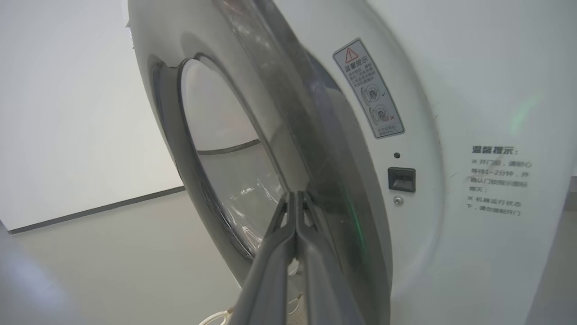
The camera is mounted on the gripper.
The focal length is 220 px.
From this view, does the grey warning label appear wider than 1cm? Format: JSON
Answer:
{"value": true}
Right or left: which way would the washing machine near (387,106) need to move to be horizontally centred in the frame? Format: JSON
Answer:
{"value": "left"}
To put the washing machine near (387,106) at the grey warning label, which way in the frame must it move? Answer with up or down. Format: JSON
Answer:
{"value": "up"}
